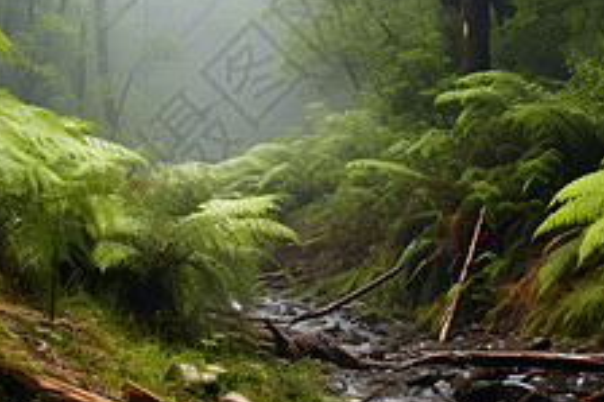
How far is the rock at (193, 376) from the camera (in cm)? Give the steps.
Edge pixels: (167, 371), (225, 375)
Real size ≈ 24.8 cm
Size in pixels = sqrt((225 - 167)^2 + (375 - 371)^2) = 58 px
Focal length ≈ 710 px
Distance from the camera = focal length * real size / size in pixels = 710 * 24.8 / 58 = 303.6 cm
